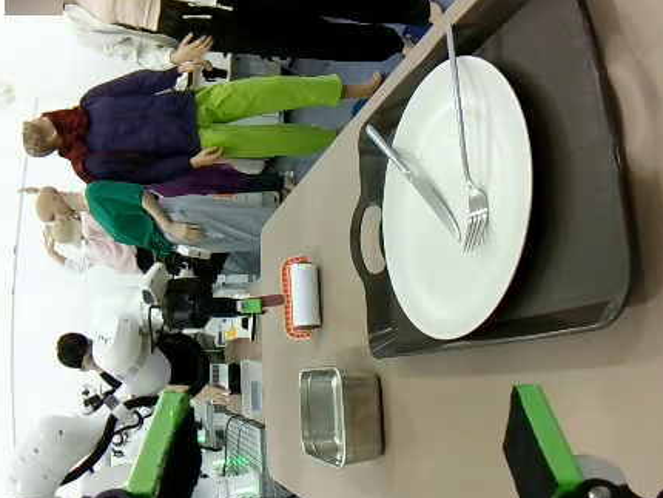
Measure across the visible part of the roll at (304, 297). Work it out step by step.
Physical size ≈ 10.3 cm
Endpoints: (303, 262), (306, 327)
Size in pixels = √((306 - 303)² + (327 - 262)²) = 65 px
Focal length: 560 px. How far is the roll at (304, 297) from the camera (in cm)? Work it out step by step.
Depth = focal length · physical size / size in pixels = 560 · 10.3 / 65 = 88.7 cm
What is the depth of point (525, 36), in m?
0.432
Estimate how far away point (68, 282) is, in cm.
392.5
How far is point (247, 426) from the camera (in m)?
2.219
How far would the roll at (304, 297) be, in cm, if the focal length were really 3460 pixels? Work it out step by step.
Depth = focal length · physical size / size in pixels = 3460 · 10.3 / 65 = 548.3 cm
